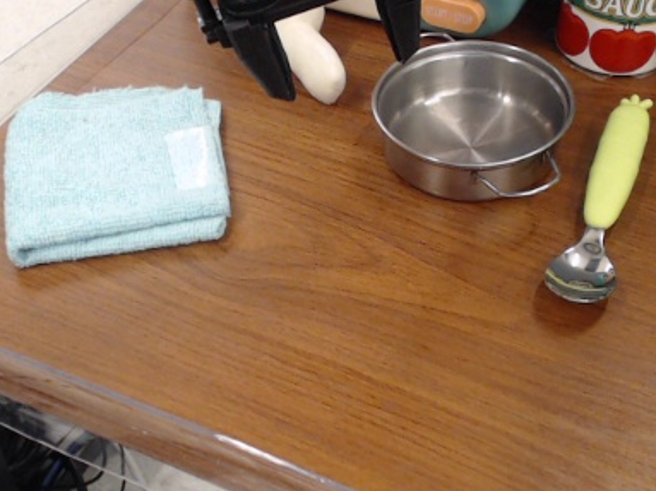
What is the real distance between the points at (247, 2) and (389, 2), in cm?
5.7
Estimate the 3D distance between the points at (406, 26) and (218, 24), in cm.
7.7
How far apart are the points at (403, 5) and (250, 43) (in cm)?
6.4
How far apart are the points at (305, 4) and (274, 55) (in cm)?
2.4
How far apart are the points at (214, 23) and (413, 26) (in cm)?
8.2
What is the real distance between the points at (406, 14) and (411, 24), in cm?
0.7
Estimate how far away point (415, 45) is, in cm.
44.2
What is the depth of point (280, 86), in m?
0.44
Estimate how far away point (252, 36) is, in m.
0.42
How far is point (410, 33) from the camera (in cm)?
43.6
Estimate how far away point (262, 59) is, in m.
0.43
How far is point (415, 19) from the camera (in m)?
0.43
